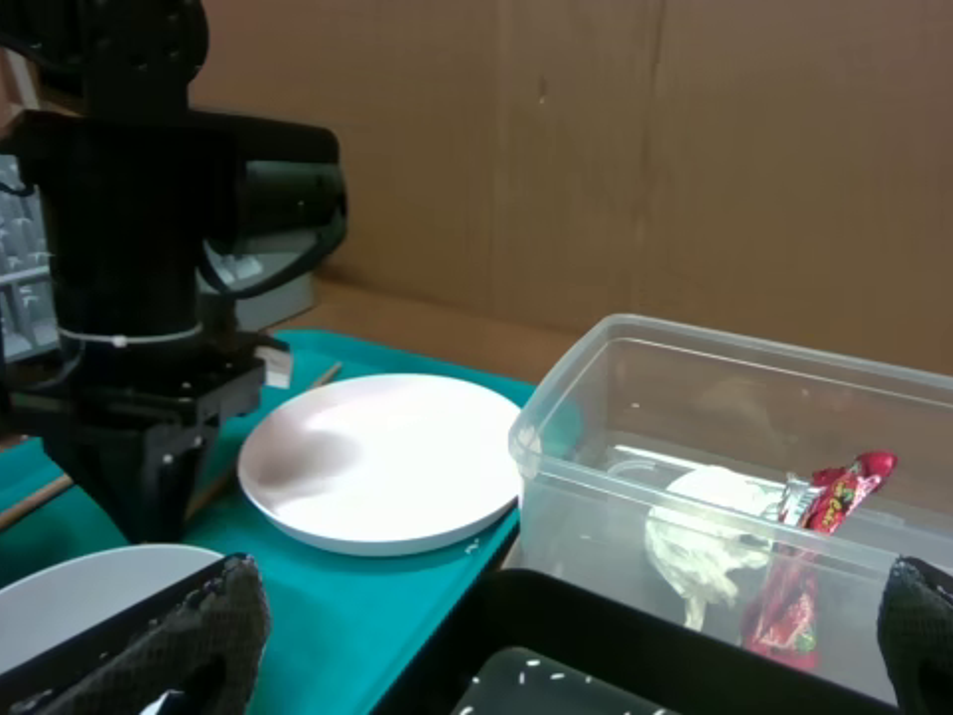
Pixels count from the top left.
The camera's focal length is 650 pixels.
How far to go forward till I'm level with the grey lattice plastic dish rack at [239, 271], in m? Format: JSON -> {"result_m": 0.230}
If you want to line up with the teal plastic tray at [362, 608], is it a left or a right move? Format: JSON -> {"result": "left"}
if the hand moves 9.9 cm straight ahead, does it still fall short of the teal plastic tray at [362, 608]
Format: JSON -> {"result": true}
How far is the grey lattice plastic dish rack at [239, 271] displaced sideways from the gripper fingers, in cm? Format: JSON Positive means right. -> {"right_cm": -16.4}
